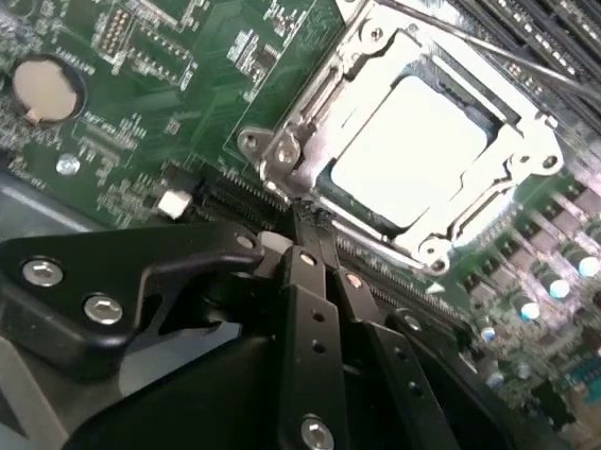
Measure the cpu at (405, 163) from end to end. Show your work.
Physical size: about 4.4 cm
Opposite edges: (370, 209), (453, 104)
Apparent size = sqrt((453 - 370)^2 + (209 - 104)^2) = 134 px
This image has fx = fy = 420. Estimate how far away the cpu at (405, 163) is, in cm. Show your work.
Distance from the camera = focal length * physical size / apparent size = 420 * 4.4 / 134 = 13.8 cm
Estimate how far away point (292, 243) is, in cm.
13.5
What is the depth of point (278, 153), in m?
0.148
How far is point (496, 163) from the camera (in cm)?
14.8
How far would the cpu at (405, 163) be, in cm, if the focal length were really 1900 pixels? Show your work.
Distance from the camera = focal length * physical size / apparent size = 1900 * 4.4 / 134 = 62.4 cm
